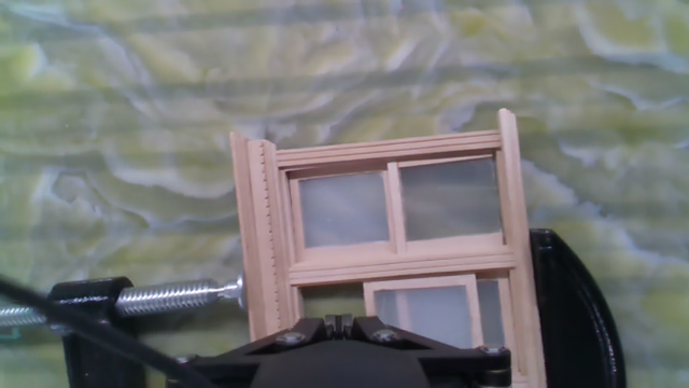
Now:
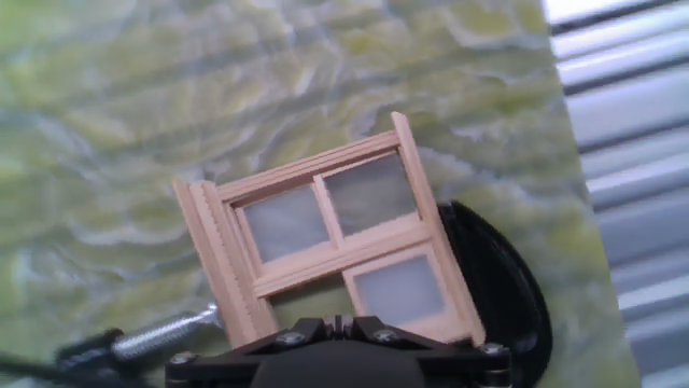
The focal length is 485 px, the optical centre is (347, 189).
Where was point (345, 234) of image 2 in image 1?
[408, 238]
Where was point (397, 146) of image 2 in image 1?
[497, 149]
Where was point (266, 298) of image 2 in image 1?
[300, 287]
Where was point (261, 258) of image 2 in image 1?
[305, 241]
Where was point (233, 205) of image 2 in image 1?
[289, 174]
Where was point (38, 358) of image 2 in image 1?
[33, 288]
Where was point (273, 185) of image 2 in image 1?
[340, 162]
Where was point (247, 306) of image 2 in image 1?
[276, 291]
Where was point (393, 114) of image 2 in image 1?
[501, 111]
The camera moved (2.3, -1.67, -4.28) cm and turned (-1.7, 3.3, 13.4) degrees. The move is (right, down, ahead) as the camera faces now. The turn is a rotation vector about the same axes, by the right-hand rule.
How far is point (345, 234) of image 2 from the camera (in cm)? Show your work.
In image 1: (408, 238)
Lens distortion: small
With the camera's turn undone = (408, 238) rotated by (1.7, -3.3, -13.4) degrees = (388, 211)
Shift in x = 388 - 345 = 43 px
Pixels from centre = 388 - 347 = 41 px
Depth = (focal length * move right - pixels from centre * move ahead) / shift = (485 * 2.3 - 41 * (-4.28)) / 43 = (1115.5 - (-175.48)) / 43 = 1290.98 / 43 = 30.0 cm
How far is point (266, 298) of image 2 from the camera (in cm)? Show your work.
In image 1: (300, 287)
Lens distortion: small
With the camera's turn undone = (300, 287) rotated by (1.7, -3.3, -13.4) degrees = (295, 284)
Shift in x = 295 - 266 = 29 px
Pixels from centre = 295 - 347 = -52 px
Depth = (focal length * move right - pixels from centre * move ahead) / shift = (485 * 2.3 - (-52) * (-4.28)) / 29 = (1115.5 - 222.56) / 29 = 892.94 / 29 = 30.8 cm
